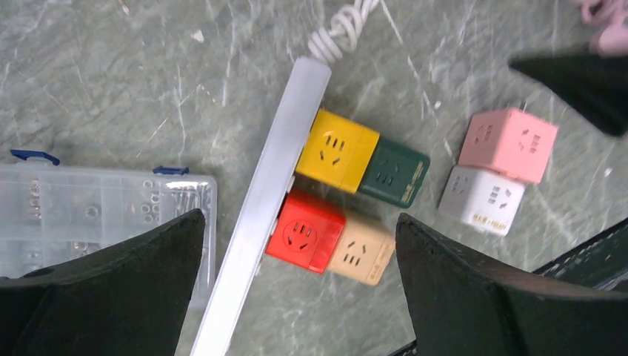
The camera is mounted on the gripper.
Q1. How far from the camera would you say pixel (359, 13) is?
A: 272 millimetres
B: 427 millimetres
C: 110 millimetres
D: 173 millimetres
A1. A

Q2. How far from the camera would you say pixel (361, 155) is?
A: 443 millimetres
B: 284 millimetres
A2. B

Q3. How far from the camera would you say pixel (23, 124) is?
A: 160 millimetres
B: 1125 millimetres
C: 307 millimetres
D: 587 millimetres
A3. C

Q4. How far from the camera would you say pixel (229, 294) is?
A: 281 millimetres
B: 158 millimetres
A4. A

Q5. How far from the camera would you say pixel (252, 113) is?
A: 568 millimetres
B: 331 millimetres
C: 193 millimetres
A5. B

